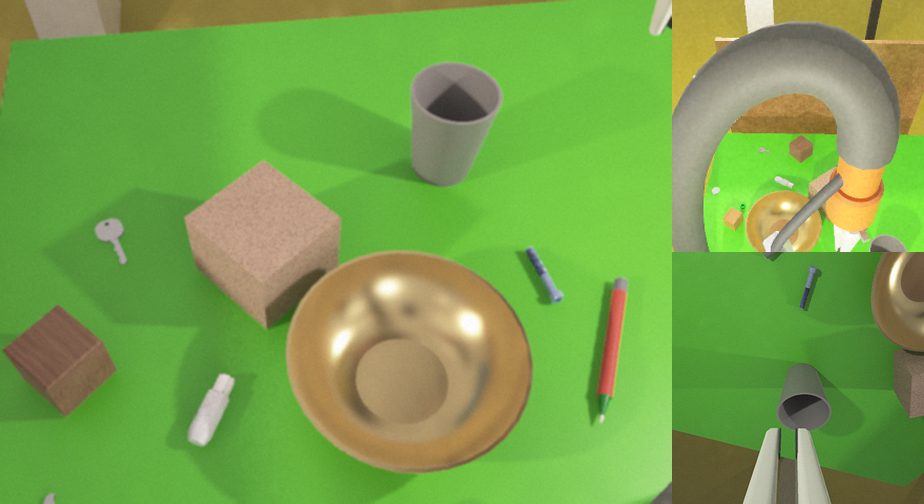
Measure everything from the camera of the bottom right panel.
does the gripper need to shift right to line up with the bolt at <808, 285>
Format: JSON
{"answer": true}
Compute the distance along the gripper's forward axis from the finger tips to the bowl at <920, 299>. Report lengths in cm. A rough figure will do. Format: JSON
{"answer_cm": 24}
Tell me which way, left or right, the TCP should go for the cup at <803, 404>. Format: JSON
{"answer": "right"}
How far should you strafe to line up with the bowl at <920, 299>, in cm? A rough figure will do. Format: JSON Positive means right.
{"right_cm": 18}
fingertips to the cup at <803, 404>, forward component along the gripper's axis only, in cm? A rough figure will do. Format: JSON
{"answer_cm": 20}
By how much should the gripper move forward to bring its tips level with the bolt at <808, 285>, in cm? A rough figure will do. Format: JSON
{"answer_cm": 23}
